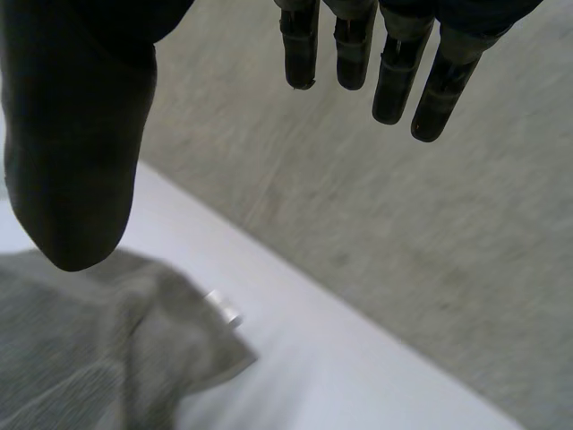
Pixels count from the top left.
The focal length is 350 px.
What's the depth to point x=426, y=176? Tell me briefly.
Roughly 61.7 cm.
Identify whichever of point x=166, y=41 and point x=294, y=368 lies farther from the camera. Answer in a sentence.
Point x=166, y=41 sits farther back.
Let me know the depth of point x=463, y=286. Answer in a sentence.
It's 61.8 cm away.
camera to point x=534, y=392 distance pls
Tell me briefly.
Looks like 59.6 cm.
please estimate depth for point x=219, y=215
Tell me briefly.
77.5 cm or so.
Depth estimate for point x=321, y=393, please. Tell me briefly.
Approximately 44.0 cm.
